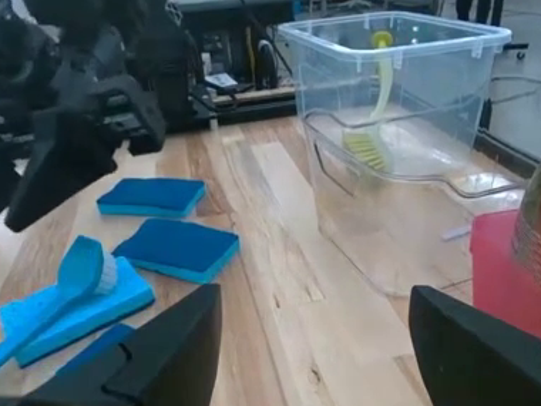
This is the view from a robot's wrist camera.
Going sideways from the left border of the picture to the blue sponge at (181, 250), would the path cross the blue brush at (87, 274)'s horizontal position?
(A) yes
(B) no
(A) yes
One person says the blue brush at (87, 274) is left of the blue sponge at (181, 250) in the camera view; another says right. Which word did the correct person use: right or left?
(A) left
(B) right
(A) left
